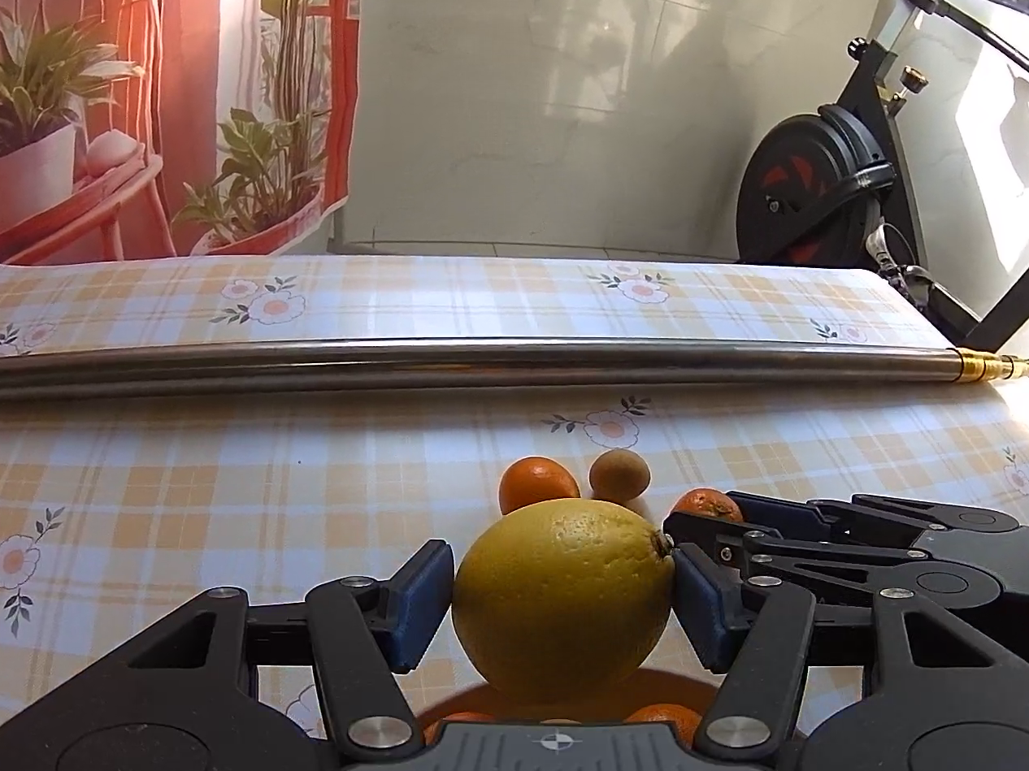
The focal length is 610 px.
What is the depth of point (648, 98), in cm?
132.3
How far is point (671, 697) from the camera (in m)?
0.20
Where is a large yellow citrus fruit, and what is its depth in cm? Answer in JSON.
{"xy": [562, 591], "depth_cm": 12.0}
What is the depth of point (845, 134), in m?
1.05
